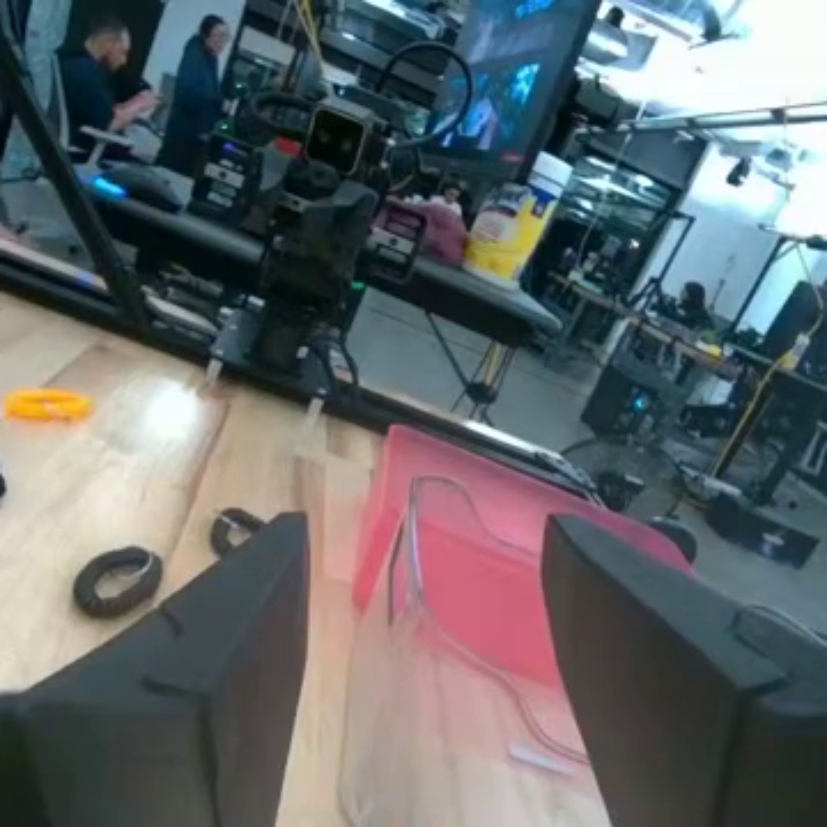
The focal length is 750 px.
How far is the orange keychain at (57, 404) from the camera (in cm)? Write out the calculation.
True size ≈ 5.9 cm
Edge pixels: (5, 404), (90, 404)
Size in the image = 90 - 5 = 85 px
Distance from the camera = focal length × true size / size in the image = 750 × 5.9 / 85 = 52.1 cm
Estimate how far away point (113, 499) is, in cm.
46.2
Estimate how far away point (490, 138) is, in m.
1.125
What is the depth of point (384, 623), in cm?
45.3
